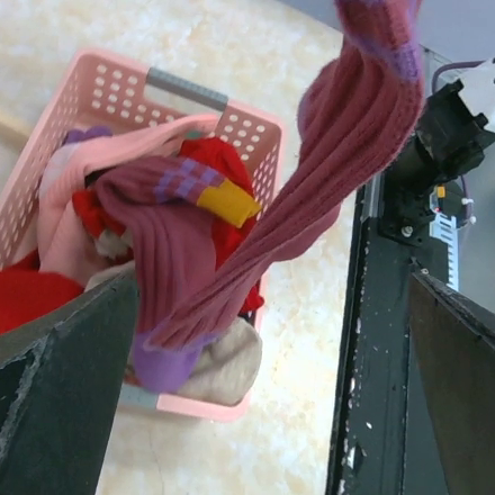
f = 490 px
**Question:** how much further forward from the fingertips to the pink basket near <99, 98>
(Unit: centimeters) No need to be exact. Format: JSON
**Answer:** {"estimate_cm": 33}

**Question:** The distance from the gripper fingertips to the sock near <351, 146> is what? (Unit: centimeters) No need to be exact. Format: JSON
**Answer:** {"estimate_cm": 5}

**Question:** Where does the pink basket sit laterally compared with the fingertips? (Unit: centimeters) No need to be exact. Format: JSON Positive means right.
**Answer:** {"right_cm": -17}

